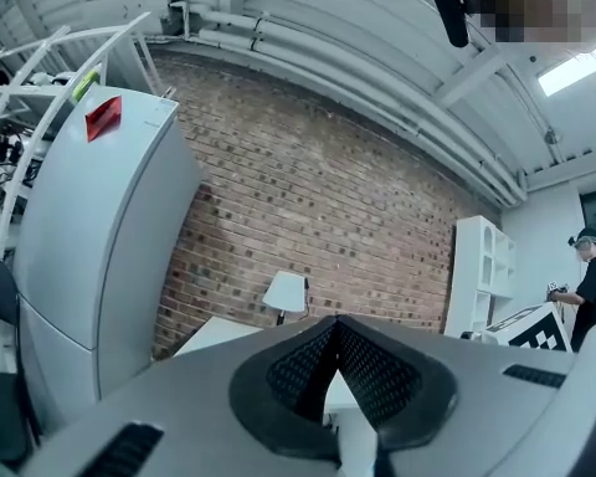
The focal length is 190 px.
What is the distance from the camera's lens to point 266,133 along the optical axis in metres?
1.18

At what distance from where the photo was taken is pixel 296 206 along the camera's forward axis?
1.17 meters

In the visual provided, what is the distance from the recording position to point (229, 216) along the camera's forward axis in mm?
1084

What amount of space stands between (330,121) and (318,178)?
52.5cm

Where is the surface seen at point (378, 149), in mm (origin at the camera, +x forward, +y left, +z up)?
(1347, -641, 732)

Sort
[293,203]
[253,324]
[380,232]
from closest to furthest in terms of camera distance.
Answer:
[253,324], [293,203], [380,232]

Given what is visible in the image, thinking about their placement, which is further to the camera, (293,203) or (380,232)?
(380,232)

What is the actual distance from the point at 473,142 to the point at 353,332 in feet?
6.51

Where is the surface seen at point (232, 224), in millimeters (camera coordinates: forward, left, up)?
(1084, 379, 80)

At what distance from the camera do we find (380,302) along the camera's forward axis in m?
1.21

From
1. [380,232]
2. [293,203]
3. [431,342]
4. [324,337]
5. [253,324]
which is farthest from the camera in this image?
[380,232]

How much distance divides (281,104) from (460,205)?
6.436ft

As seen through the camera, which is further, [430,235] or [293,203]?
[430,235]

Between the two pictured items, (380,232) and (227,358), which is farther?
(380,232)

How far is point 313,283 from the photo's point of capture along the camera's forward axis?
1.14 meters

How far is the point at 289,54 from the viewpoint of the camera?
0.98 m

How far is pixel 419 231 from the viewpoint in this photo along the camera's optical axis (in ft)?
4.41

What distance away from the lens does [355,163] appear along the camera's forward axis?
1.29 meters

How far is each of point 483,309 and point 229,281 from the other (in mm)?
1959

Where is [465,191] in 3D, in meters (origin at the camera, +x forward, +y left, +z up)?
(1.557, -1.838, 0.506)

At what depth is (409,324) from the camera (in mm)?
1236

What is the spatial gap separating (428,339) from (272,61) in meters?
1.66

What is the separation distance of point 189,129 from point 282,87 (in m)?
0.77
